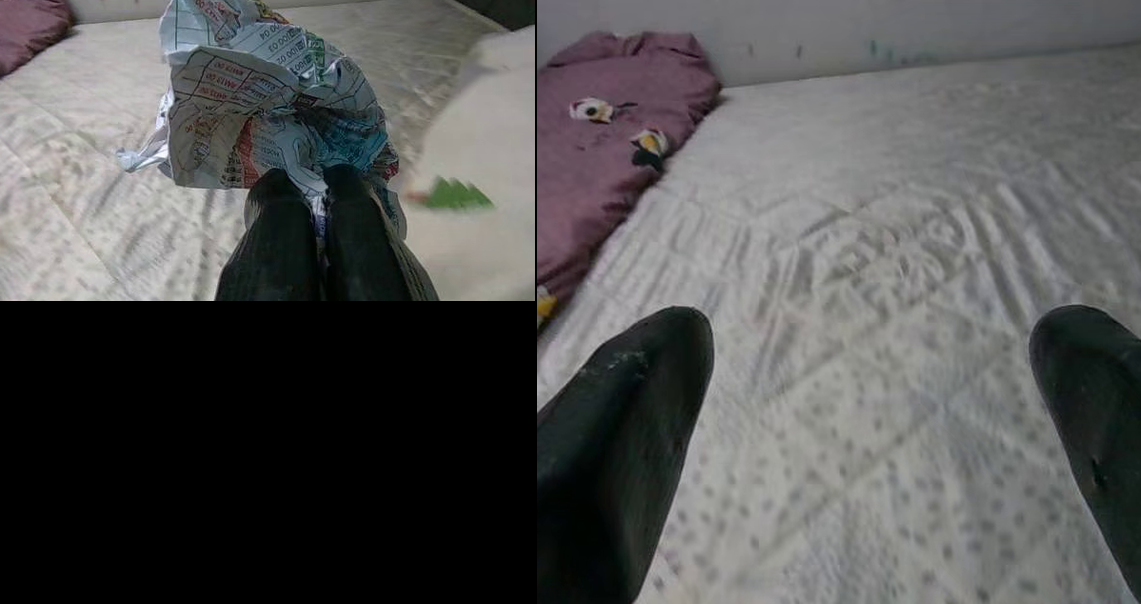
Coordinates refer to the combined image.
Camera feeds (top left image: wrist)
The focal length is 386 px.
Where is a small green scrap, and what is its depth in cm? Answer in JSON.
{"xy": [452, 191], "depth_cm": 26.4}
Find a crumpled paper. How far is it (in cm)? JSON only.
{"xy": [264, 111], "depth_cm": 10.4}
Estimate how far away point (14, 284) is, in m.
0.39
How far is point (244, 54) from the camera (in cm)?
8.5
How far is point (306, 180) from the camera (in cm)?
9.1
